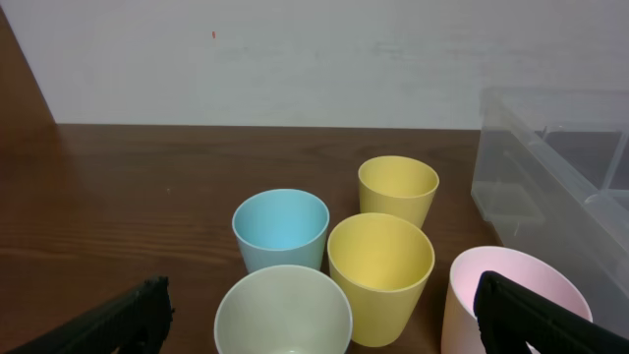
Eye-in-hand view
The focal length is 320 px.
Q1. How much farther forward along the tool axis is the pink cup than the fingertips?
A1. 0.101 meters

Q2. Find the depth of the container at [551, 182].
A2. 0.225 meters

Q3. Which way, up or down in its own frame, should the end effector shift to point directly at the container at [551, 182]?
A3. down

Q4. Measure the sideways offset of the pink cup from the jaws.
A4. right by 0.143 meters

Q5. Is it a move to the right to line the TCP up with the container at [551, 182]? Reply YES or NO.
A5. YES

